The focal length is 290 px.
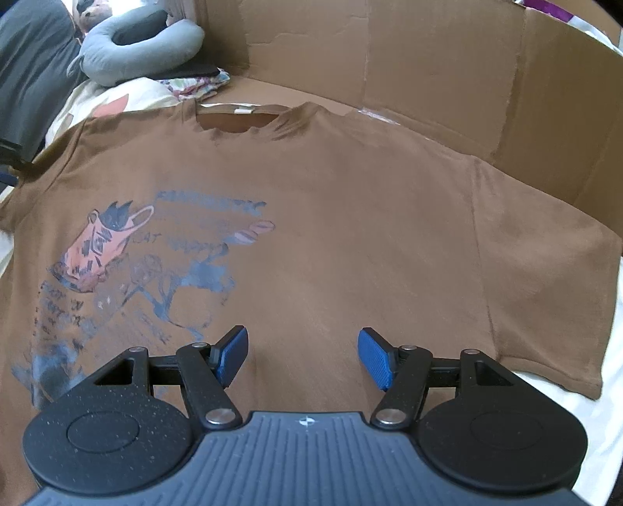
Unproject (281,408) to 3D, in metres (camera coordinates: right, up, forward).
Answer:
(-0.015, -0.078, 0.144)

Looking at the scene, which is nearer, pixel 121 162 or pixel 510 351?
pixel 510 351

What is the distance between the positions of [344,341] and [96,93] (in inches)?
24.22

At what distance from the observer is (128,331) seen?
0.572 ft

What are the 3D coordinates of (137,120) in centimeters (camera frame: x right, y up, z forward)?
(-25.4, 21.4, 33.5)

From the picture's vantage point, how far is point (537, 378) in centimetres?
13.6

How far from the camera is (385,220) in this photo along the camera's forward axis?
218mm

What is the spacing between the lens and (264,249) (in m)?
0.209

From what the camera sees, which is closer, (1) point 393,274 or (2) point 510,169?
(1) point 393,274

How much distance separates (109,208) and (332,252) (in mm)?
238

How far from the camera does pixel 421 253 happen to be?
0.198m

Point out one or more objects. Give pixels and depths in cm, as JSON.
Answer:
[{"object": "brown T-shirt", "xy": [331, 218], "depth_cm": 22.2}, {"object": "cardboard wall", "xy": [428, 66], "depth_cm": 26.5}]

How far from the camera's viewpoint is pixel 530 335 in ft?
0.496

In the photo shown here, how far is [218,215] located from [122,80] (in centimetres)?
43.3

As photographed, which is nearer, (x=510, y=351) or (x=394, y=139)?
(x=510, y=351)

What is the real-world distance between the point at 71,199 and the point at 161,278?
0.216 metres

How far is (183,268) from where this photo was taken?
0.204 m

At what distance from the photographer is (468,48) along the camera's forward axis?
21.1cm
